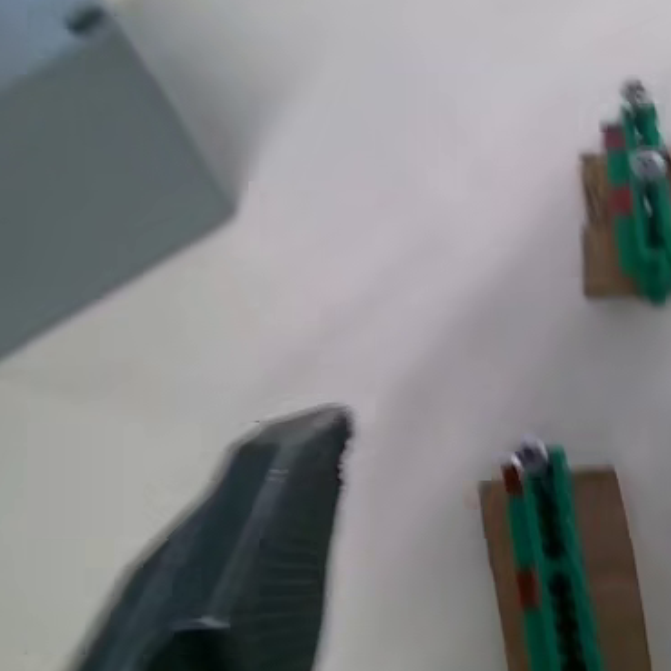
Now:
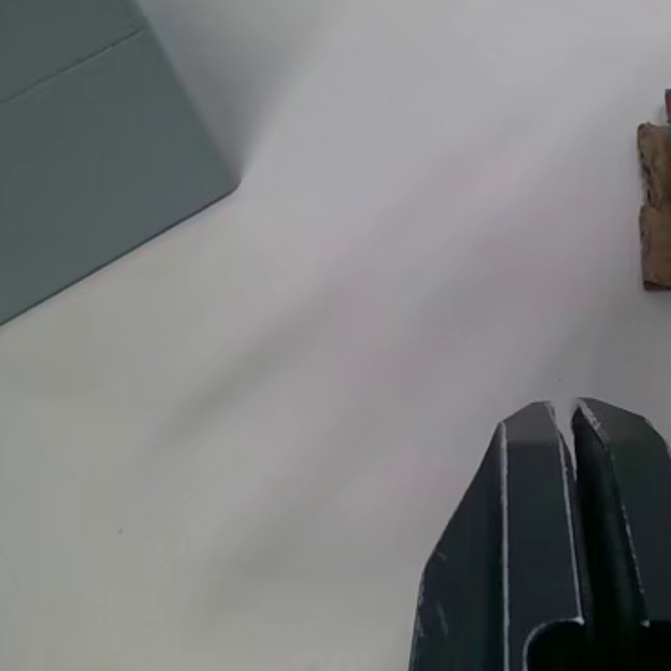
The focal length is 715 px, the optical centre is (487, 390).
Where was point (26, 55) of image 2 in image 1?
[56, 117]
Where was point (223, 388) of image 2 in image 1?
[224, 390]
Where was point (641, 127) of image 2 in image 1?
[583, 157]
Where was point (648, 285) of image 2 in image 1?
[588, 294]
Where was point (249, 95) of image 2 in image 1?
[243, 135]
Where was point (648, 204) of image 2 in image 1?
[589, 222]
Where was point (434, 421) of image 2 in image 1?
[403, 413]
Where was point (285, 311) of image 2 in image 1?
[276, 322]
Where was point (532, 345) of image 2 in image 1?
[487, 346]
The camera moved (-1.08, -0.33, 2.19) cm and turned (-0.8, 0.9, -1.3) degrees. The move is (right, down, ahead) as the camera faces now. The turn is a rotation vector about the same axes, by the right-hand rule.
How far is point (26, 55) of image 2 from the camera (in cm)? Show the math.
Same point in image 1: (56, 117)
Lens distortion: small
Without the rotation = (56, 117) rotated by (0.8, -0.9, 1.3) degrees = (45, 93)
Shift in y = 93 − 55 = 38 px
Pixels from centre = 93 − 390 = -297 px
Depth = (focal length × move down − pixels from centre × move ahead) ÷ shift = (715 × (-0.33) − (-297) × 2.19) ÷ 38 = (-235.95 − (-650.43)) ÷ 38 = 414.48 ÷ 38 = 10.9 cm
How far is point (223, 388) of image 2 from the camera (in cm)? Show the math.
Same point in image 1: (224, 390)
Lens distortion: small
Without the rotation = (224, 390) rotated by (0.8, -0.9, 1.3) degrees = (211, 374)
Shift in y = 374 − 388 = -14 px
Pixels from centre = 374 − 390 = -16 px
Depth = (focal length × move down − pixels from centre × move ahead) ÷ shift = (715 × (-0.33) − (-16) × 2.19) ÷ (-14) = (-235.95 − (-35.04)) ÷ (-14) = -200.91 ÷ (-14) = 14.4 cm
